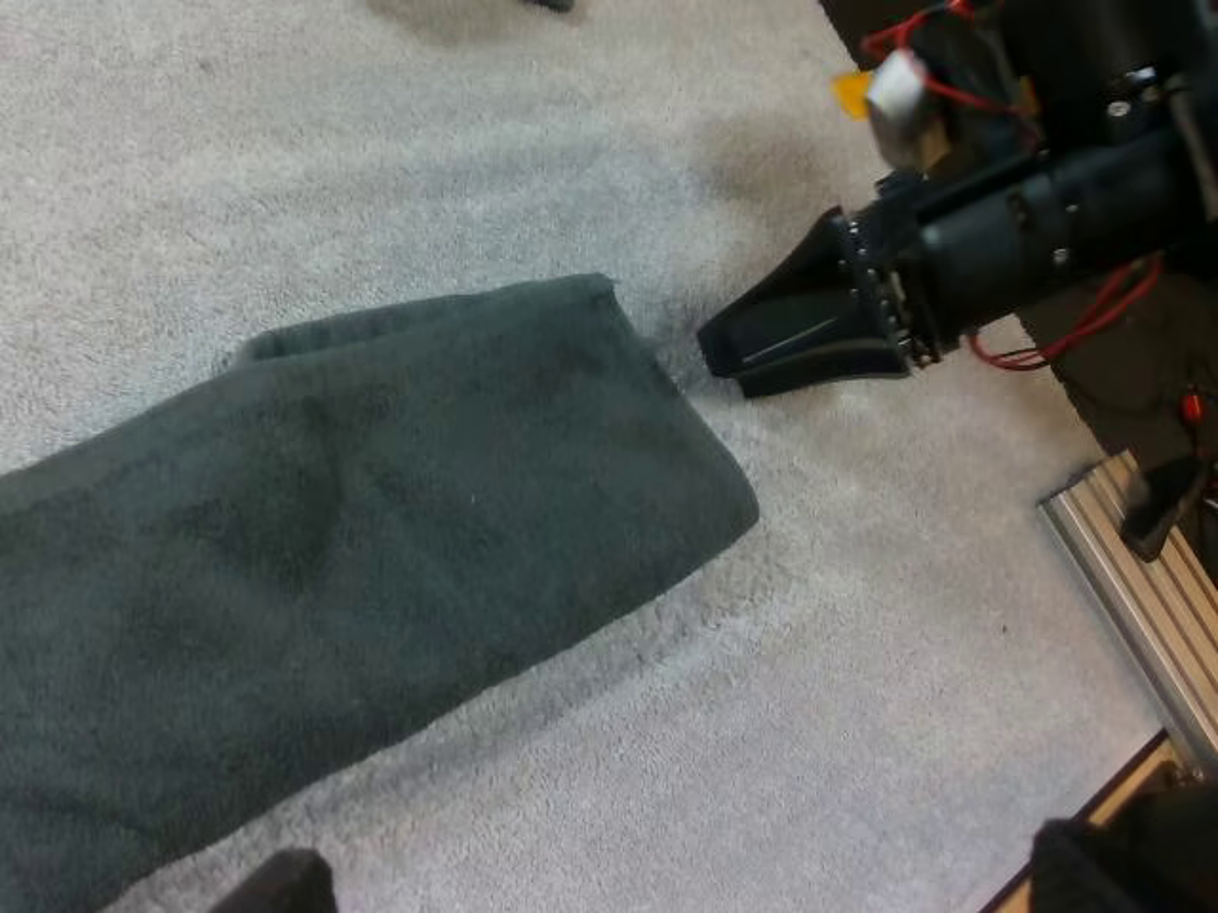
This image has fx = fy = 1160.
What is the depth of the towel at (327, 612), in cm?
37.4
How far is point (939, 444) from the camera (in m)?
0.56
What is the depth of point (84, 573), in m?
0.34
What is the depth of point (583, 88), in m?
0.52
